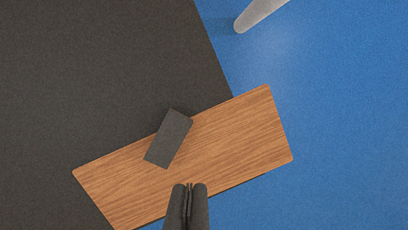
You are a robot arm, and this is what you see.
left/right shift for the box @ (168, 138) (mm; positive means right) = -70
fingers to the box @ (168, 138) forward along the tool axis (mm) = 291
